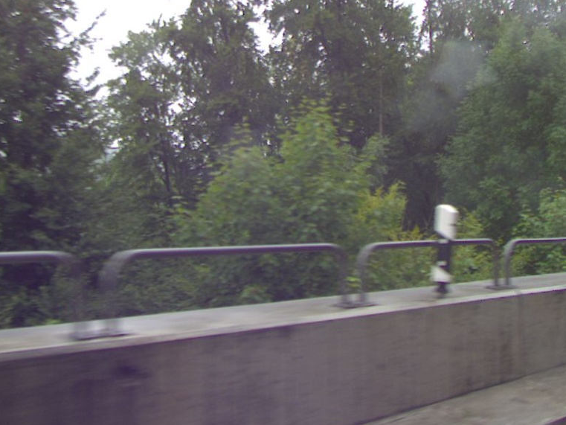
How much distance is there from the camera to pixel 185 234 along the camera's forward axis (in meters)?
14.6

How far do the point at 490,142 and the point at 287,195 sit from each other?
12907 millimetres

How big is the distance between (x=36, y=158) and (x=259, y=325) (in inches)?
270

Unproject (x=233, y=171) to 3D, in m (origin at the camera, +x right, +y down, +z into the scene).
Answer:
(-0.96, -0.74, 13.72)

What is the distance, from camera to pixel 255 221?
47.0 feet

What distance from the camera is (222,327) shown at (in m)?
14.7

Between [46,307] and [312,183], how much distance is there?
220 inches

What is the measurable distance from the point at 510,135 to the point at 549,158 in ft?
4.59

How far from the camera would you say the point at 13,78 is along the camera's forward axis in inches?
604

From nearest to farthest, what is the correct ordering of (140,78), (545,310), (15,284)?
(545,310)
(15,284)
(140,78)

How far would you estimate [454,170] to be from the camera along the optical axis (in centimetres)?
2734

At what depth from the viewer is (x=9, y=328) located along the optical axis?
14.6m

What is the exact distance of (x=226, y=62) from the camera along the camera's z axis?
29.1 m

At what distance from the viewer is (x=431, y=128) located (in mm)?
34249

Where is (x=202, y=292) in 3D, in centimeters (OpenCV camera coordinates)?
(-210, 199, 1896)

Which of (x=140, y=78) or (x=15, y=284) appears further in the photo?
(x=140, y=78)

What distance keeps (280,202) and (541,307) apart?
723 cm

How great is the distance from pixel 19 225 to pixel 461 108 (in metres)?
21.8

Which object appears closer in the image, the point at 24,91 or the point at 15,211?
the point at 24,91

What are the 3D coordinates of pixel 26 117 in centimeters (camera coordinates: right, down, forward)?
(-561, -200, 1558)

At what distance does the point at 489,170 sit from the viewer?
86.2ft

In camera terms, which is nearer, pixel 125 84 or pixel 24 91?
pixel 24 91

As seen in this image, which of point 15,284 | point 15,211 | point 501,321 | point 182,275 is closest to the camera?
point 501,321
